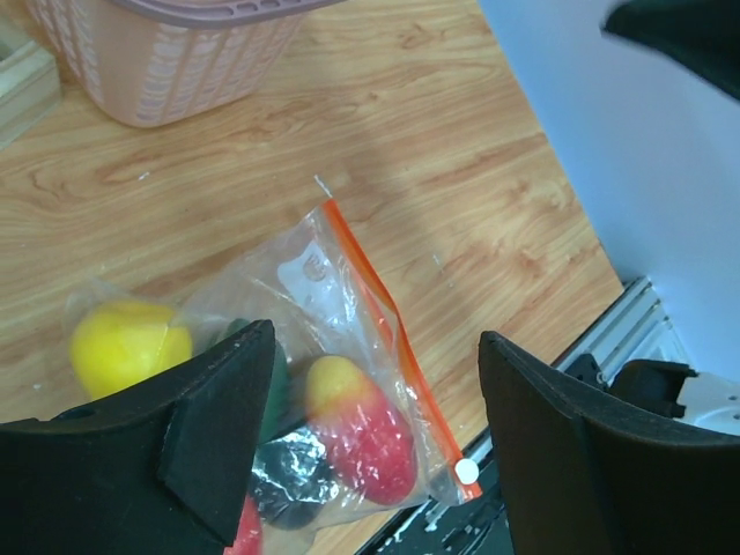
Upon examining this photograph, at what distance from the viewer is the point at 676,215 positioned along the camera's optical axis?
0.631 meters

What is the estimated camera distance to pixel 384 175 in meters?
0.481

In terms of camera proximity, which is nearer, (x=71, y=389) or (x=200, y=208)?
(x=71, y=389)

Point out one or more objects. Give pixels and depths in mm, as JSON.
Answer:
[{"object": "zip-top bag", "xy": [306, 271], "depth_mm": 389}]

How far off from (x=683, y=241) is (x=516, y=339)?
1.066ft

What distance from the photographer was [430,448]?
0.307 meters

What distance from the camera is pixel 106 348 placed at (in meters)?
0.259

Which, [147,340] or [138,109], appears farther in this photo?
[138,109]

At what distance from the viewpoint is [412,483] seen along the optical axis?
0.303 m

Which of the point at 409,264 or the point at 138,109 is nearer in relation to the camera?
the point at 138,109

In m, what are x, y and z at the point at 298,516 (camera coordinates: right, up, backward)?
(-0.051, -0.152, -0.291)

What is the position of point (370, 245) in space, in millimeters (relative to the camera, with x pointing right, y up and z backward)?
(-7, 36, -452)

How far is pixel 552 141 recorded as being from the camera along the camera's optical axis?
712 mm

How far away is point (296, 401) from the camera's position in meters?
0.296

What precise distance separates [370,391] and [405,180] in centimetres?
26.8

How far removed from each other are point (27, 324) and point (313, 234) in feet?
0.726

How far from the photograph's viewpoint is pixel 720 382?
0.384 meters

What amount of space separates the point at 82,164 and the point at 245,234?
0.426 feet
